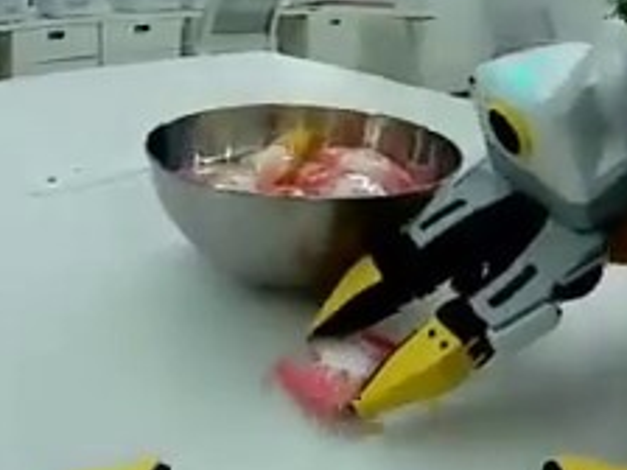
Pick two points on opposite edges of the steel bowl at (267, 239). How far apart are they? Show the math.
Physical size ≈ 14.2 cm
Opposite edges: (153, 180), (417, 211)
Size in the image = √((417 − 153)² + (211 − 180)²) = 266 px
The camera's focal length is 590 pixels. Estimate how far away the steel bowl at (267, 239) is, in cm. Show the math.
Depth = focal length × physical size / size in the image = 590 × 14.2 / 266 = 31.5 cm
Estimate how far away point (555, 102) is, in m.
0.224
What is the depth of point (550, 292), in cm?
24.0
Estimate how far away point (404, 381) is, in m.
0.244
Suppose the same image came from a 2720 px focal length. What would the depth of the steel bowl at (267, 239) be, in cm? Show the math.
Depth = focal length × physical size / size in the image = 2720 × 14.2 / 266 = 145.2 cm
